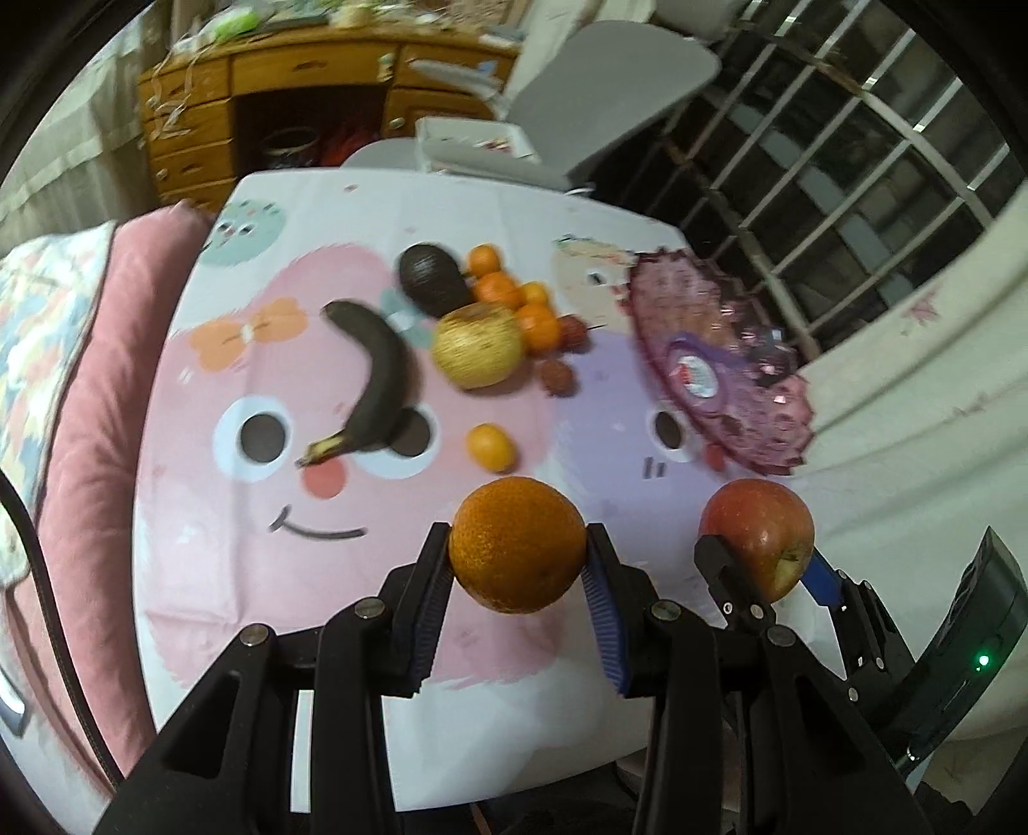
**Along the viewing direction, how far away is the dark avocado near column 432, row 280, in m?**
Roughly 0.30 m.

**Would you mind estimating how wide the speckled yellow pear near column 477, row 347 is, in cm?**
I'd say 7 cm.

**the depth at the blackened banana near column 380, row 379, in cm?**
Maybe 27 cm.

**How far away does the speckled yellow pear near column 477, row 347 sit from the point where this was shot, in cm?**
Depth: 27 cm.

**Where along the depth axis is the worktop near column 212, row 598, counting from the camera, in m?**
Close to 0.20 m.

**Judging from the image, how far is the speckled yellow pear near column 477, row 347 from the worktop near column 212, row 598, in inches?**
Straight line: 10 in.

